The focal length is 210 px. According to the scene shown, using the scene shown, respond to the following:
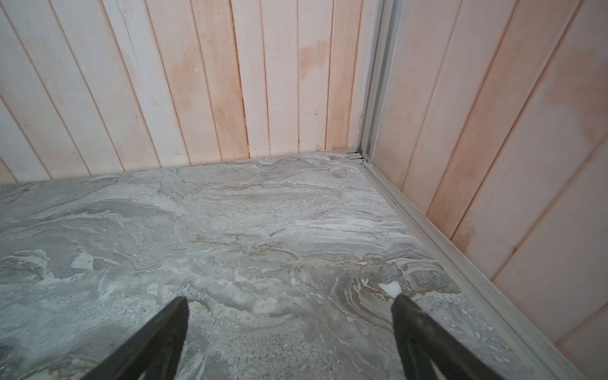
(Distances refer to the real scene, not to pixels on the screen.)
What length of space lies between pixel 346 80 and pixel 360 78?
29 mm

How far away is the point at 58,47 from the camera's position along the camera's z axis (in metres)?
0.363

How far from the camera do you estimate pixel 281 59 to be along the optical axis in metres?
0.410

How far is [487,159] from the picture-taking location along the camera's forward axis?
0.820 feet

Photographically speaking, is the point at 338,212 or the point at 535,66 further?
the point at 338,212

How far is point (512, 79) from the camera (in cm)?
21.9

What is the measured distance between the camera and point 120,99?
0.412 meters

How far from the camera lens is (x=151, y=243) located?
0.280 m

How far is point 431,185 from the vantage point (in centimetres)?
33.5

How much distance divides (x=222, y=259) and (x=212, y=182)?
0.577ft

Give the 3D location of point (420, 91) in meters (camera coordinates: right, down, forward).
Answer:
(0.208, -0.146, 0.343)

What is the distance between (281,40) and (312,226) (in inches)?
12.85

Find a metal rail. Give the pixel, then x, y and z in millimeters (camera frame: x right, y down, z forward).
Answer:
(428, 224), at (214, 53, 331)

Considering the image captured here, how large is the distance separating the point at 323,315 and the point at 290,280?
47 millimetres

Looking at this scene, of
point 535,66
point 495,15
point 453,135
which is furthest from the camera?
point 453,135

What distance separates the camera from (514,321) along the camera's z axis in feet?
0.696

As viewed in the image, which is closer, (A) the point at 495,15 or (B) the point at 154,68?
(A) the point at 495,15

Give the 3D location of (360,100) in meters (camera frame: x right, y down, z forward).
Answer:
(0.150, -0.176, 0.461)
